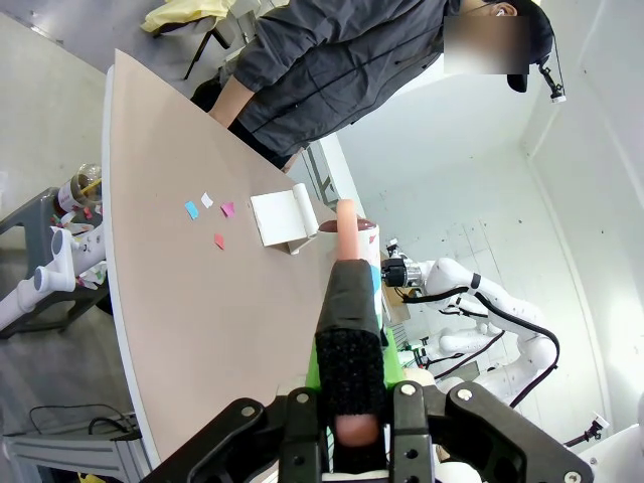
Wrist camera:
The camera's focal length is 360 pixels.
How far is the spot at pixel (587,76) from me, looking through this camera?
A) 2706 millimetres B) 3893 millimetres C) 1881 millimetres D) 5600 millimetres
C
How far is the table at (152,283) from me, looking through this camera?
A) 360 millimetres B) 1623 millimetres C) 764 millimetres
A
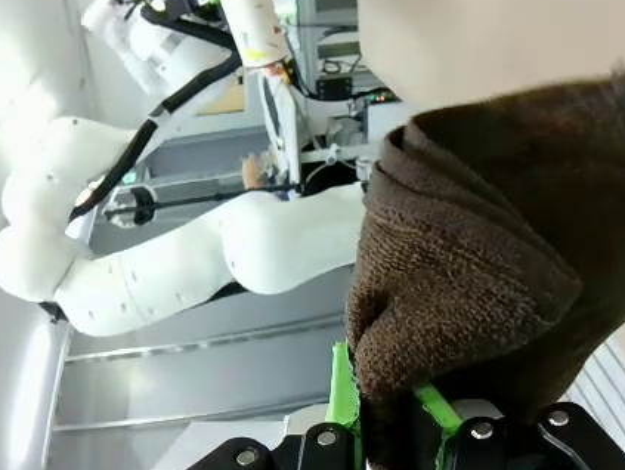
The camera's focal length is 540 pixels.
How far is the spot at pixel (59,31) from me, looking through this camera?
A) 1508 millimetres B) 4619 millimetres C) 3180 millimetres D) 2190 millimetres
B
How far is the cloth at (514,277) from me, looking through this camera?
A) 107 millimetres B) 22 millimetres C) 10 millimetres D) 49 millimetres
A
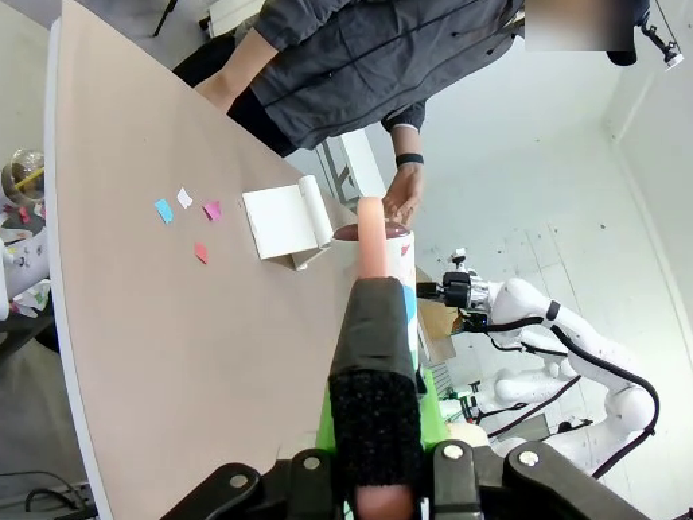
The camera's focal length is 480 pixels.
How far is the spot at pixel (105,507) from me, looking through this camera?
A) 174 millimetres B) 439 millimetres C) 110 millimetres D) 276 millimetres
D
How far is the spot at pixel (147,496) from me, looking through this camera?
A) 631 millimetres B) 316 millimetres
B
